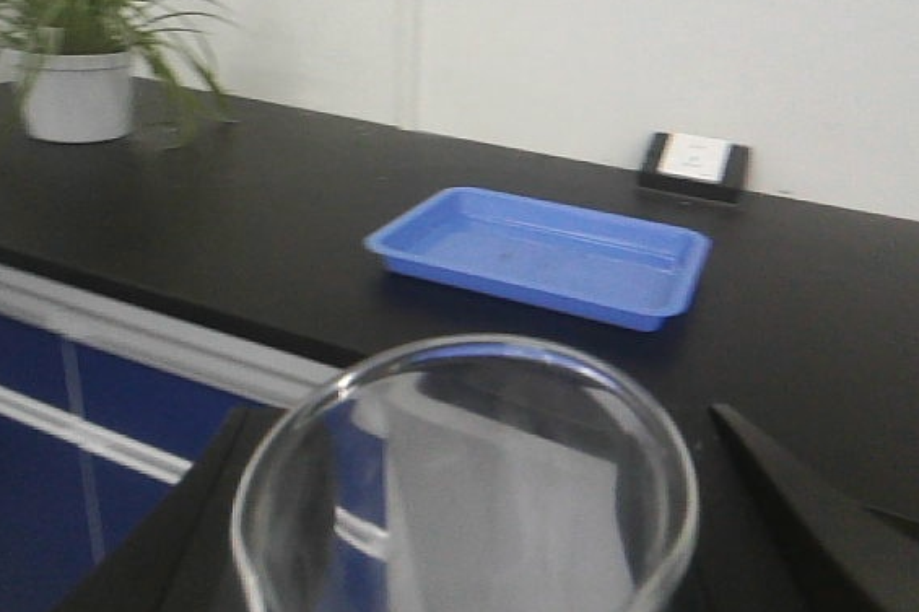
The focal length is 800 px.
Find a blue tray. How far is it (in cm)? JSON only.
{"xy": [622, 271], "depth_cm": 90.7}
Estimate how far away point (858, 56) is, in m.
1.135
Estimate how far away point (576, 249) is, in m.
0.950
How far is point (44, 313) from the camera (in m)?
0.866
